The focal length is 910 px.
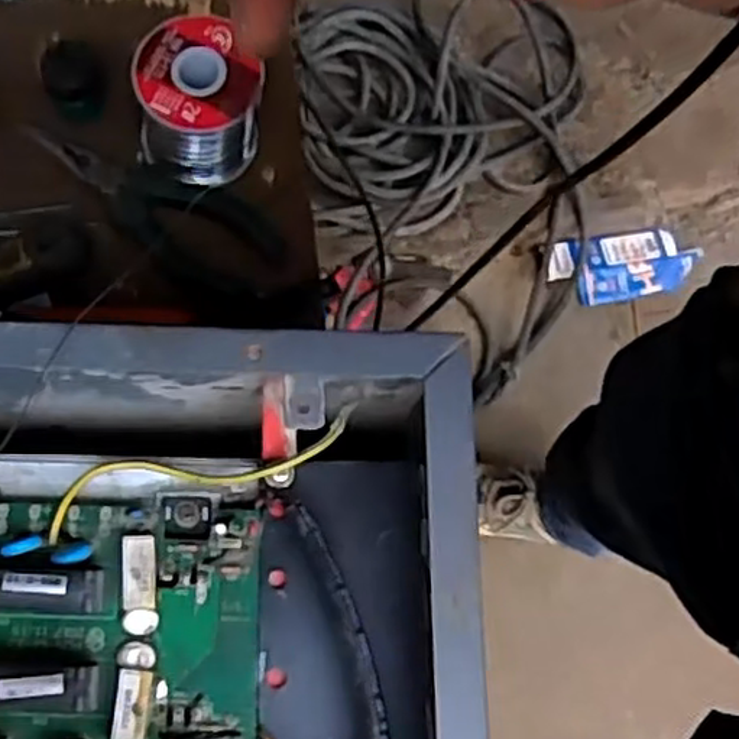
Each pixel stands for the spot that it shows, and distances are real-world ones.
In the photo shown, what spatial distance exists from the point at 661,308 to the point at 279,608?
1.100 metres

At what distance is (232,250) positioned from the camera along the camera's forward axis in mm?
469

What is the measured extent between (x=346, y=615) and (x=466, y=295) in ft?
3.381

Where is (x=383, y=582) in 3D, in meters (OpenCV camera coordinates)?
(0.004, 0.067, 0.287)

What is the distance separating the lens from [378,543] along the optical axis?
29.0 centimetres

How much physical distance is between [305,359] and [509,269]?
1046 millimetres

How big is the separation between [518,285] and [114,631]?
1.072m

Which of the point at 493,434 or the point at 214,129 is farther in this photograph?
the point at 493,434

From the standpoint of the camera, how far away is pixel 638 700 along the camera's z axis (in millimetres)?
1169

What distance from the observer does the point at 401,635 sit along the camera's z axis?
28.4 cm

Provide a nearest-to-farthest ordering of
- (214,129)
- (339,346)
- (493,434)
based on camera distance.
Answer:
(339,346)
(214,129)
(493,434)

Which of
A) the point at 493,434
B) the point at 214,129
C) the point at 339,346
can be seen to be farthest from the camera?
the point at 493,434

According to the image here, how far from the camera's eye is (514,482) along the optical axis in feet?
3.797

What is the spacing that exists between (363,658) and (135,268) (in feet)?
0.853

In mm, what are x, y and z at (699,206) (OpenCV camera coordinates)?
(430, -216, 1291)

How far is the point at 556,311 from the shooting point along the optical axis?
1284 millimetres

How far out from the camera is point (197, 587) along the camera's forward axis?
274mm

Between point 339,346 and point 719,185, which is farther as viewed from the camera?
point 719,185

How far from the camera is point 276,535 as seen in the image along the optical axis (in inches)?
11.25

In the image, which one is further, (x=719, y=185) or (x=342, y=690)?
(x=719, y=185)

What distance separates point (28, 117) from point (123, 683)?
0.315m

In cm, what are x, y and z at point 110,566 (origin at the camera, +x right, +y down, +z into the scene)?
(-8.0, 6.1, 27.1)

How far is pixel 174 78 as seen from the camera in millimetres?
421
